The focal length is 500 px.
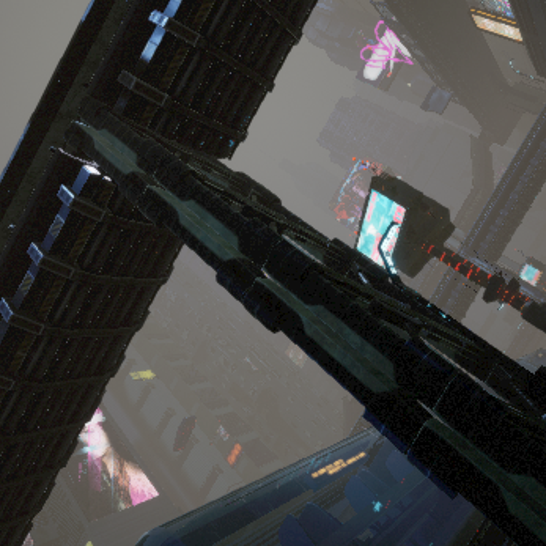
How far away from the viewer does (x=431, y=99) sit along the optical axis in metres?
48.9

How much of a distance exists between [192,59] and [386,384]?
705cm

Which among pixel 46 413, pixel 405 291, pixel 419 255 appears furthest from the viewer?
pixel 419 255

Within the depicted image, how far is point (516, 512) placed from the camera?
5.42m

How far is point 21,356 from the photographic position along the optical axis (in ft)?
37.3

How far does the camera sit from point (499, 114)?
55.4 meters

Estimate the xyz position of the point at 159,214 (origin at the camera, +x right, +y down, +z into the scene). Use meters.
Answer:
(-1.90, -1.08, 8.82)

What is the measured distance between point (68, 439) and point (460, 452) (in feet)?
34.9

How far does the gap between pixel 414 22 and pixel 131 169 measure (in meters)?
33.8

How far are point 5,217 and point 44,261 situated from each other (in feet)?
4.93

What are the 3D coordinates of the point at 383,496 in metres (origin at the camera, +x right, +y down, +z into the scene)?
(1.92, 3.65, 9.19)

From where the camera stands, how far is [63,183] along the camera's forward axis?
10.6 meters

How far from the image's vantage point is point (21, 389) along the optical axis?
1164 cm

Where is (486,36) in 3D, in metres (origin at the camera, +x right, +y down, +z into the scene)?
(32.20, -35.51, 67.90)

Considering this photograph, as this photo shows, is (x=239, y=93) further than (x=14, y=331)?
No

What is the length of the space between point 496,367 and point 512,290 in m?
8.91

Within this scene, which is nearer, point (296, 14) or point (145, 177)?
point (145, 177)

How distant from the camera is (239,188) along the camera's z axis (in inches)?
440

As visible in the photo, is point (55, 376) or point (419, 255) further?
point (419, 255)

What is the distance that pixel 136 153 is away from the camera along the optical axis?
9373 millimetres

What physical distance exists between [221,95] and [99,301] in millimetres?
5128

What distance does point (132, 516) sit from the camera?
5434 centimetres

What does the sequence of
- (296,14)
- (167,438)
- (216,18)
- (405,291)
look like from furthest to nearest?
(167,438) > (296,14) > (216,18) > (405,291)
